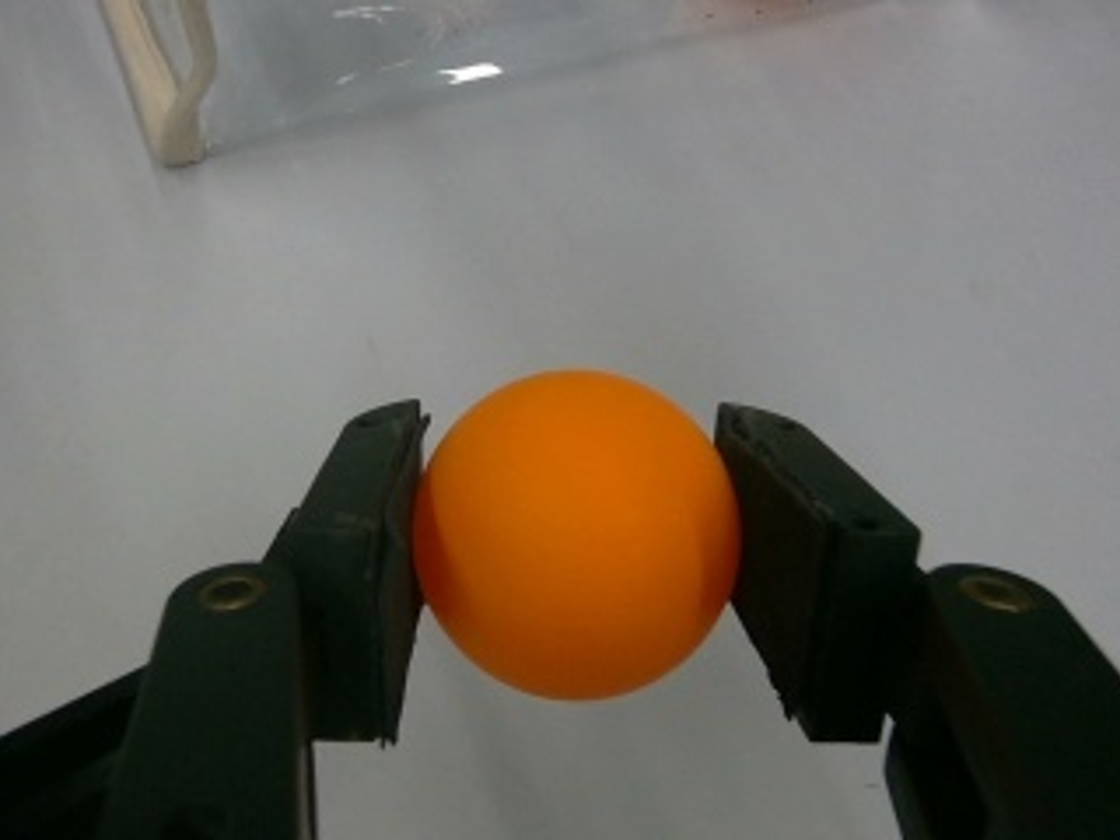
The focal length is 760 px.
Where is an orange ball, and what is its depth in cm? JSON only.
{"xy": [575, 512], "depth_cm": 6.9}
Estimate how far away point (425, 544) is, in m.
0.07
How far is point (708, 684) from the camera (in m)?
0.16
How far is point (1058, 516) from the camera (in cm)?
18.3
